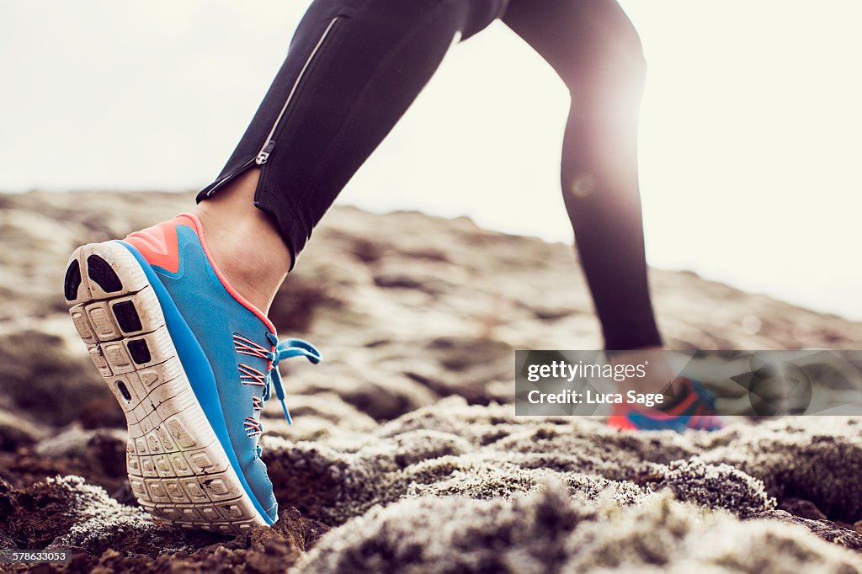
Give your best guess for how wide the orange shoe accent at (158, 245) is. 1.5 inches.
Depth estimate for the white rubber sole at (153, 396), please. 27.4 inches.
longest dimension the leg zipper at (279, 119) 6.7 inches.
